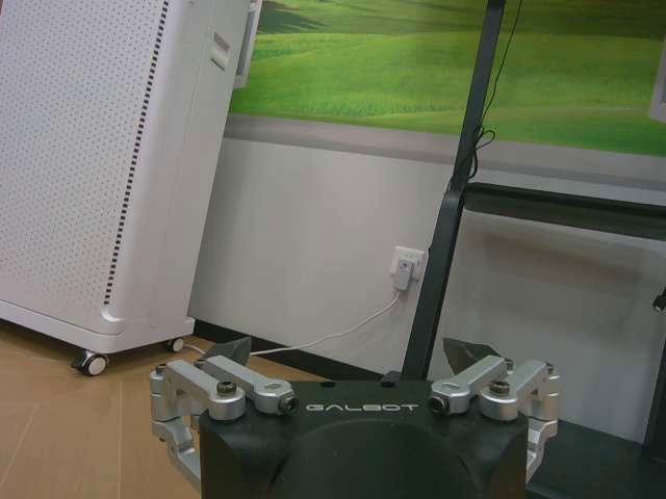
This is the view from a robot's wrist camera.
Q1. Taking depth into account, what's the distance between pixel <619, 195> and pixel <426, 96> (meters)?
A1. 0.579 m

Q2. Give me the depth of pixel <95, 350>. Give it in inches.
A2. 36.0 in

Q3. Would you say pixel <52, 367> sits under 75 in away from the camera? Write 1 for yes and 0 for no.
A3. 1

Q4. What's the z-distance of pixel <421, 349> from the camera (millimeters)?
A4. 870 mm

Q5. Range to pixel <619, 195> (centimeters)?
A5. 102.8 cm

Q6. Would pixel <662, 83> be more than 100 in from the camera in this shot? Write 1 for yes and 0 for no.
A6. 0

